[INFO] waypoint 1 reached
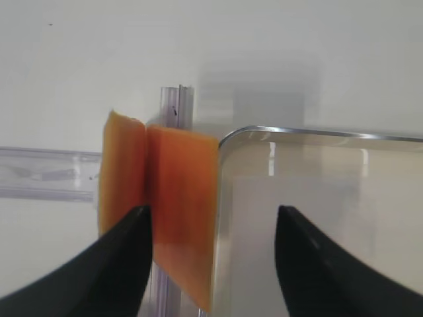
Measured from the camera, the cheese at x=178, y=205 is 17.2cm away.
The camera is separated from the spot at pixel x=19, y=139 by 22.8cm.
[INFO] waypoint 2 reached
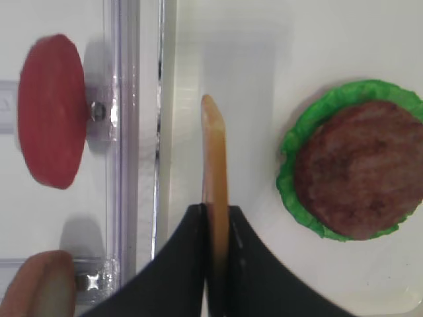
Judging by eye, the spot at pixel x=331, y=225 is 21.1cm from the camera.
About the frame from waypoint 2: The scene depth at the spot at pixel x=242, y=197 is 24.1cm.
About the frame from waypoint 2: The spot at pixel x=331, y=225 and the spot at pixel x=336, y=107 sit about 7.6cm from each other.
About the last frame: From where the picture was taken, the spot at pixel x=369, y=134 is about 19.0cm away.
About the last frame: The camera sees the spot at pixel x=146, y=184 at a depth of 22.7cm.
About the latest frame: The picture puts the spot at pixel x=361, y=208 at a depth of 20.6cm.
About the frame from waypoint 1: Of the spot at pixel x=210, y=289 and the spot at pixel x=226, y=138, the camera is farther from the spot at pixel x=226, y=138.
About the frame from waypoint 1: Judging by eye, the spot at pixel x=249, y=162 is 23.6cm from the camera.
